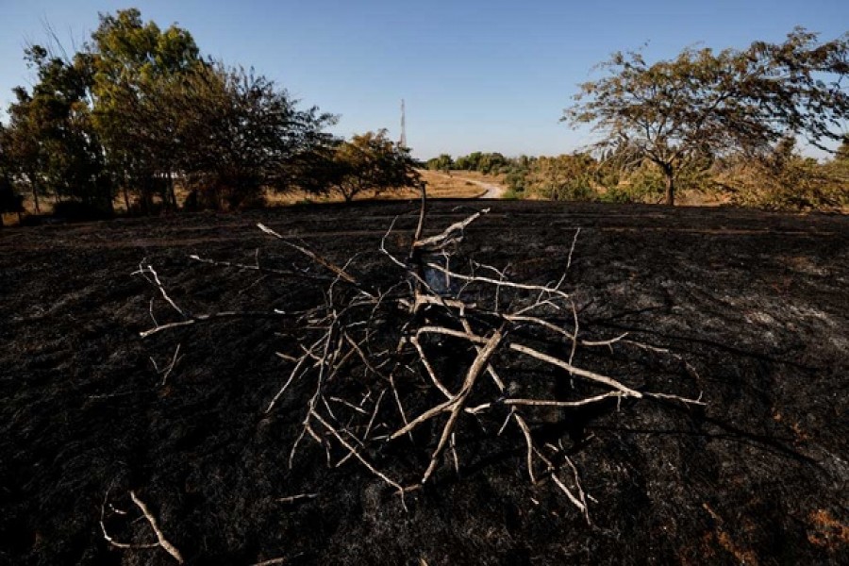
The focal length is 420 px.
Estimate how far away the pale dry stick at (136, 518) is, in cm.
190.2
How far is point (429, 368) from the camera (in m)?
2.17
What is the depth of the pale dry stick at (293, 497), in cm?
214.6
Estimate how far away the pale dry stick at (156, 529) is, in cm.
177.5
